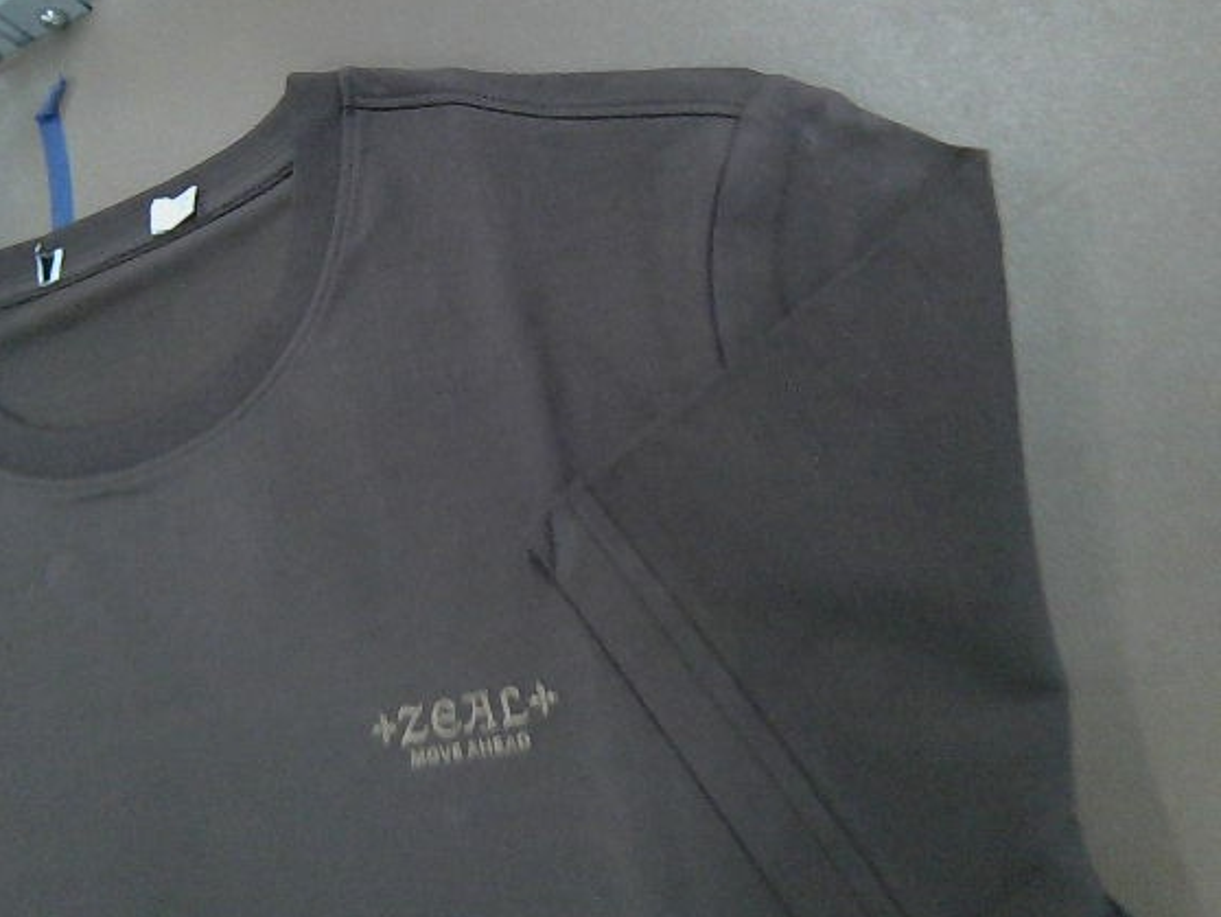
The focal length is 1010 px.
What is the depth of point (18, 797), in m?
0.325
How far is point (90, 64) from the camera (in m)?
0.371
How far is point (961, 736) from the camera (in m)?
0.229
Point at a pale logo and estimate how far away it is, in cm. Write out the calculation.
Location: (480, 727)
Endpoints: (461, 696), (470, 759)
Span in pixels = √((470 - 461)² + (759 - 696)²) = 64 px
Real span ≈ 1.7 cm
Distance = focal length · real span / span in pixels = 1010 · 1.7 / 64 = 26.8 cm
